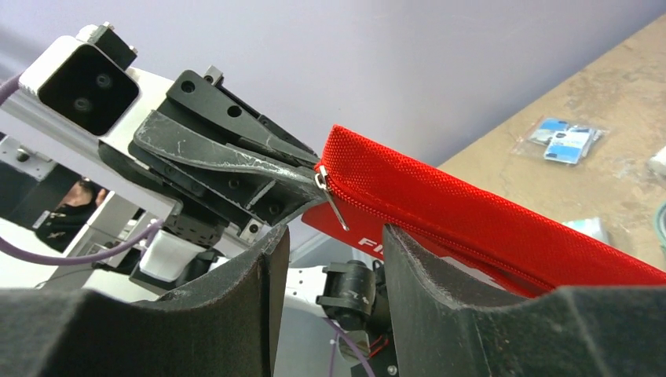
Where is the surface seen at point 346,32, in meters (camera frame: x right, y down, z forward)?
(0.012, -0.266, 0.560)

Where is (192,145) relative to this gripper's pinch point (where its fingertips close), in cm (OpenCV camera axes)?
(-8.0, -4.2, 3.9)

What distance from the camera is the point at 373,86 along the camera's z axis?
62.1 cm

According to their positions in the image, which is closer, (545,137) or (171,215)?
(171,215)

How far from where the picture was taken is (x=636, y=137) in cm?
46.3

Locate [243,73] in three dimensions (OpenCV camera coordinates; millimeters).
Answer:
(-168, -211, 593)

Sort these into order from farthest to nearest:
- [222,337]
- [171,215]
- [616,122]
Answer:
[616,122], [171,215], [222,337]

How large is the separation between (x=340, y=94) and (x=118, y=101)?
1.525ft

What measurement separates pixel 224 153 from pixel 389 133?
1.751 feet

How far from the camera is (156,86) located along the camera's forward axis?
0.21 m

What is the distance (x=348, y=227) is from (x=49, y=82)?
0.17m

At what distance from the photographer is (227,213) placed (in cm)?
22.6

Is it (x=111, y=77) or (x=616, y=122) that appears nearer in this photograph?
(x=111, y=77)

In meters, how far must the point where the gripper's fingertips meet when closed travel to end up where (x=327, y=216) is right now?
0.04

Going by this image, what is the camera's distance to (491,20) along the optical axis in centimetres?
56.1

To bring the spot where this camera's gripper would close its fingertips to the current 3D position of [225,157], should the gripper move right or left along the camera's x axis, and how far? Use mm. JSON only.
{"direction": "left", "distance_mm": 59}

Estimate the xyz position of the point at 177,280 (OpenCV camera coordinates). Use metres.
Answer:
(-0.241, 0.128, 0.504)

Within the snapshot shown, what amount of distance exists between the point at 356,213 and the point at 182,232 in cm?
25.4

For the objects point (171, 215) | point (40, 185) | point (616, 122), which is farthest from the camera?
point (40, 185)

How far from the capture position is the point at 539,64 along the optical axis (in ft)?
2.00

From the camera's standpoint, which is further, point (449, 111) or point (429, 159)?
point (429, 159)

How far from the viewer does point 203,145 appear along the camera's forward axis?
18.9 centimetres

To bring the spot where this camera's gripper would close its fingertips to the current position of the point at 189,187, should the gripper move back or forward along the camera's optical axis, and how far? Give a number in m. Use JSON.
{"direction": "forward", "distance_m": 0.060}

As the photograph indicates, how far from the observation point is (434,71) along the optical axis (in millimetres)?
609

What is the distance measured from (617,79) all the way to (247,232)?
0.62 m

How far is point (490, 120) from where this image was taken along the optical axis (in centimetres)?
67.5

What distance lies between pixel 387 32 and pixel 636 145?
0.40 meters
